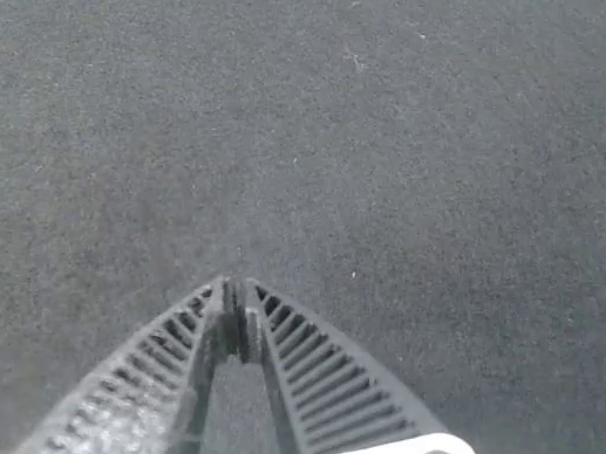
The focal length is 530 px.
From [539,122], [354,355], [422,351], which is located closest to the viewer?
[354,355]

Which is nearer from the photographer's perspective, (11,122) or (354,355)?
(354,355)

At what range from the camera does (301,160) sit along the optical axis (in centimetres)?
19.7

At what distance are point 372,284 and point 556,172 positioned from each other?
76 millimetres

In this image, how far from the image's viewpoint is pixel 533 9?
0.215 m

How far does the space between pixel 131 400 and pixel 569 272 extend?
14.7 centimetres

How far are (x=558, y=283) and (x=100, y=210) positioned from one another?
160 millimetres

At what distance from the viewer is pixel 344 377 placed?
97mm

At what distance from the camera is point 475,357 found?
0.562 ft

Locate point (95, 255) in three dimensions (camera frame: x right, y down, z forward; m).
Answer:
(-0.074, 0.010, 0.188)

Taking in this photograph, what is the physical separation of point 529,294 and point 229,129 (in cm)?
12.0

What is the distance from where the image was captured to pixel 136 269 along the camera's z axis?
0.609 feet

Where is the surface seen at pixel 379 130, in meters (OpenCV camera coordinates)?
(0.028, -0.036, 0.200)

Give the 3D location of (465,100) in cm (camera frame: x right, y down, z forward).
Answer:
(6.1, -4.8, 20.3)

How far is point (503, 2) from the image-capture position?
8.53 inches

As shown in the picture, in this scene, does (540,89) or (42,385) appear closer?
(42,385)

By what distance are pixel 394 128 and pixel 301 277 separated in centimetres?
6.7

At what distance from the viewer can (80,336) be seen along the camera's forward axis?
0.179m

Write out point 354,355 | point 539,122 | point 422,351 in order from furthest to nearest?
point 539,122
point 422,351
point 354,355

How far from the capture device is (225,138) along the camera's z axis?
202mm

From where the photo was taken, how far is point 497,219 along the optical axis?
0.612 feet

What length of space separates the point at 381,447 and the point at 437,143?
0.455 feet
